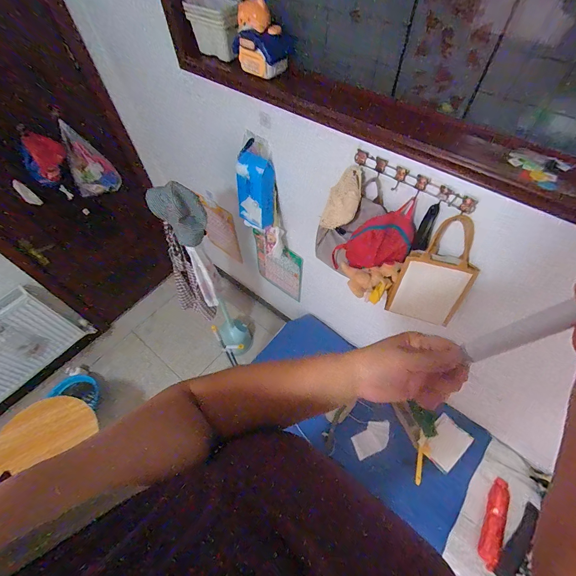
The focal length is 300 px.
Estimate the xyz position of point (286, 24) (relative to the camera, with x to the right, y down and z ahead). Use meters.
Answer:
(-0.006, -0.916, 1.038)

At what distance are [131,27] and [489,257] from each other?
1371 millimetres

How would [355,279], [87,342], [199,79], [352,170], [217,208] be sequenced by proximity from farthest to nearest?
[87,342] → [217,208] → [199,79] → [355,279] → [352,170]

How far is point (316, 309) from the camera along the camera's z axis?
2152mm

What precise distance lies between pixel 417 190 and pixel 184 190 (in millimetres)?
931

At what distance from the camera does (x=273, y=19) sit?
1034 millimetres

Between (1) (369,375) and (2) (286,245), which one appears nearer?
(1) (369,375)

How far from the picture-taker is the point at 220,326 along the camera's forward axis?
7.912 feet

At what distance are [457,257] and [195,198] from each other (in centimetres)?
109.8

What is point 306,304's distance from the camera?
2.19m

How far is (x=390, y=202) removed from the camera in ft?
3.54

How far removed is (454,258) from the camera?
1.07 m

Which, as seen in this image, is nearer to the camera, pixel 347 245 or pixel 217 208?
pixel 347 245

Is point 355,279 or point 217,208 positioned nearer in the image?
point 355,279

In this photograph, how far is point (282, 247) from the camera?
1849 mm

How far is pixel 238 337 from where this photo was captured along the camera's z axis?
8.178 ft

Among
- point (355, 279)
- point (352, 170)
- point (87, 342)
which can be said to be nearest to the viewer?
point (352, 170)

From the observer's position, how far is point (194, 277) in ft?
5.39

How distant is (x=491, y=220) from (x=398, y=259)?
0.32m

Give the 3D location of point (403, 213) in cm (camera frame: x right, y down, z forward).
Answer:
(41.3, -26.5, 106.8)

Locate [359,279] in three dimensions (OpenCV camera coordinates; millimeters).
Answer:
(288, -34, 1207)

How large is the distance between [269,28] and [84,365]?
2388 mm

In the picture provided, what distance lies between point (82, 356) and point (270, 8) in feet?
8.03
